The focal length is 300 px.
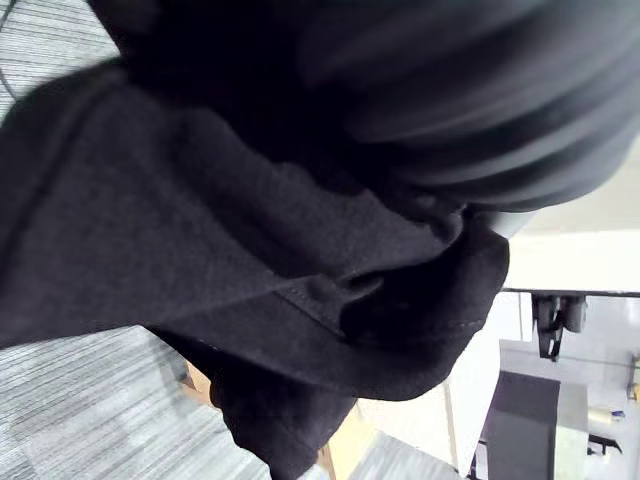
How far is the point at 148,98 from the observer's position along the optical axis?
0.053 metres

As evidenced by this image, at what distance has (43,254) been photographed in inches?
1.87

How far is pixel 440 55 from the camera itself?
4.7 centimetres

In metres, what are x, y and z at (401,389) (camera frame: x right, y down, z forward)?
(0.020, 0.038, 0.081)

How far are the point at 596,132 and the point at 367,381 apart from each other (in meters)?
0.073

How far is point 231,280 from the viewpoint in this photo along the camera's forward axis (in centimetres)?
6.1

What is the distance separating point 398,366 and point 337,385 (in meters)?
0.017

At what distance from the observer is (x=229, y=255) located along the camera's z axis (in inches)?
2.40

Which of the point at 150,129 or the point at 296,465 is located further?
the point at 296,465

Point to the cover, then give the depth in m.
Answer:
(480, 90), 0.048 m

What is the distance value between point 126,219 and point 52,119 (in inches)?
0.71

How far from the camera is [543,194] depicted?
64 millimetres

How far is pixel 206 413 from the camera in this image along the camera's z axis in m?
0.740

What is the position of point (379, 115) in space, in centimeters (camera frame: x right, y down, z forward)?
(1.0, -2.5, 5.7)

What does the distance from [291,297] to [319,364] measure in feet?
0.064

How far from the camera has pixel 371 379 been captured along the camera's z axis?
0.080m

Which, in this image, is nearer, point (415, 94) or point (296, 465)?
point (415, 94)
